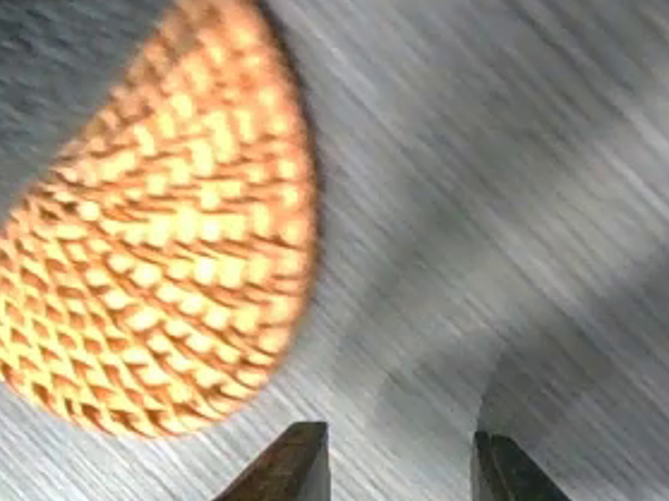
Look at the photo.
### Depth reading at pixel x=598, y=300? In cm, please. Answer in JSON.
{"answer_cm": 13.0}

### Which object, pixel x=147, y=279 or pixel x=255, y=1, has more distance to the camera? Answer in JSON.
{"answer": "pixel x=147, y=279"}

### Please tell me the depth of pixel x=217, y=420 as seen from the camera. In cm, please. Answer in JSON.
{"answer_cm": 17.0}

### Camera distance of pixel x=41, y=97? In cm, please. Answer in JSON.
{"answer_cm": 9.5}

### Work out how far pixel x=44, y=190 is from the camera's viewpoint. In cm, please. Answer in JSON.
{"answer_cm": 17.0}

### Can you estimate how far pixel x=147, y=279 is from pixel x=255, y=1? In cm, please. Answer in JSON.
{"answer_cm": 5.2}

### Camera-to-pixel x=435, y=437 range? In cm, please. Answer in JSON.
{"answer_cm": 15.3}

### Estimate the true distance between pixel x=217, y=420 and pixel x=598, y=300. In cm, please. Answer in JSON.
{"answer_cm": 7.4}

